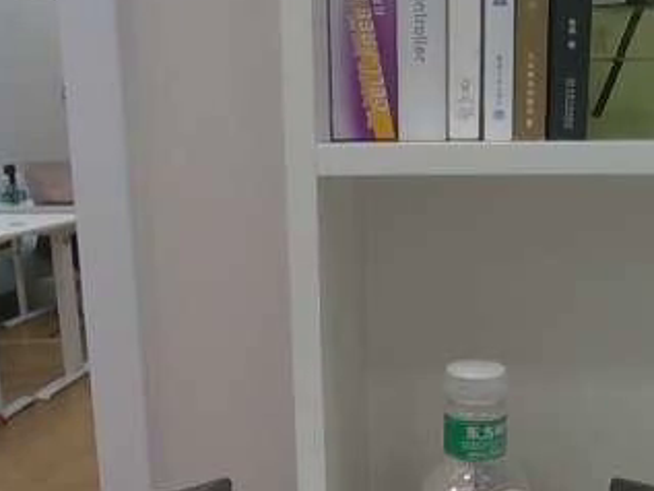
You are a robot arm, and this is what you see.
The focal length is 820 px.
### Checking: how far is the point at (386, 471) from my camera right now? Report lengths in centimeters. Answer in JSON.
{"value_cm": 74.5}

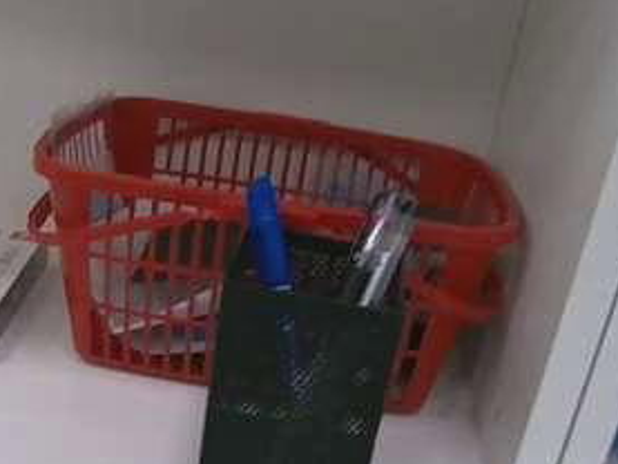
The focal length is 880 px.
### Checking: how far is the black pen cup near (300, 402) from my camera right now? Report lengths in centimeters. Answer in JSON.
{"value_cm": 34.7}

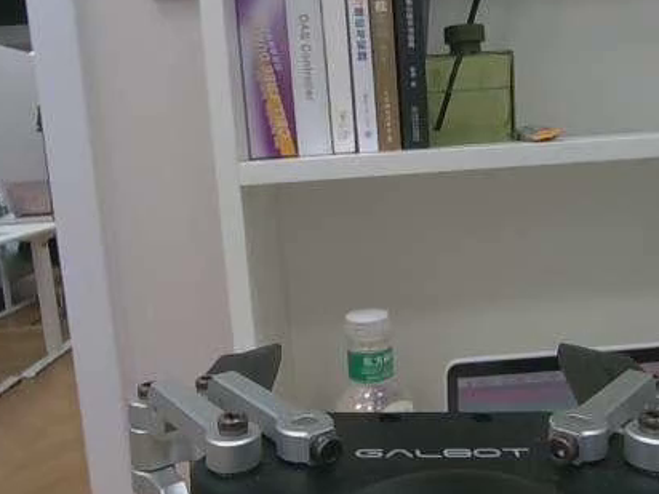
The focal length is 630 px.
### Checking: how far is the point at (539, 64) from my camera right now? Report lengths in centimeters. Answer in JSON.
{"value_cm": 71.2}

